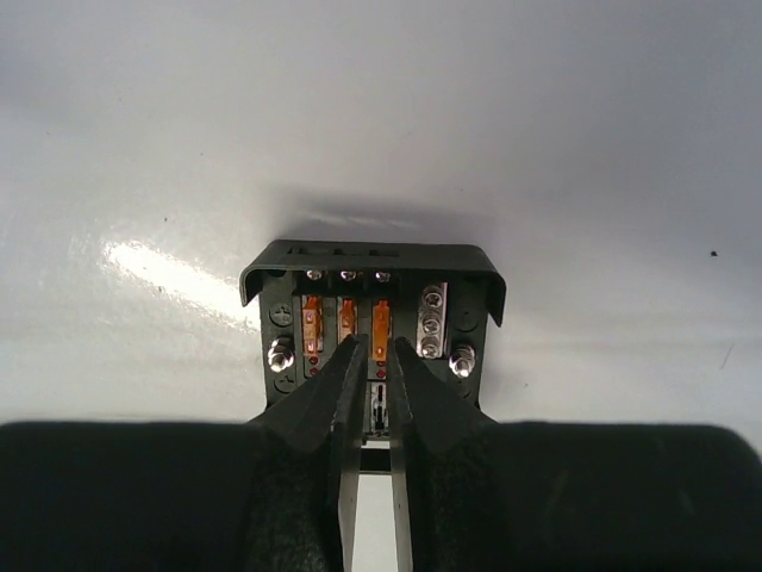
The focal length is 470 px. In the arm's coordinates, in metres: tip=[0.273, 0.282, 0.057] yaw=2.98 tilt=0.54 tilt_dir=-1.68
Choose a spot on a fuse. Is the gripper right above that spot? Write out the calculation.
Fuse: at (311, 309)
Spot straight below the gripper: (369, 327)
Error right in the image ≈ -0.020 m
Error up in the image ≈ 0.007 m
Image right, in the arm's axes = (cos(yaw), sin(yaw)) = (cos(2.98), sin(2.98)) = (-0.987, 0.161)
Image up, in the arm's axes = (-sin(yaw), cos(yaw)) = (-0.161, -0.987)
Move = error right × image right + error up × image up = -0.020 × (-0.987, 0.161) + 0.007 × (-0.161, -0.987) = (0.019, -0.010) m
New position = tip + move = (0.273, 0.282) + (0.019, -0.010) = (0.292, 0.272) m
Distance to move = √(0.019² + (-0.010)²) = 0.021 m
Lined up (within 0.02 m)? 0.021 ≥ 0.02, so no
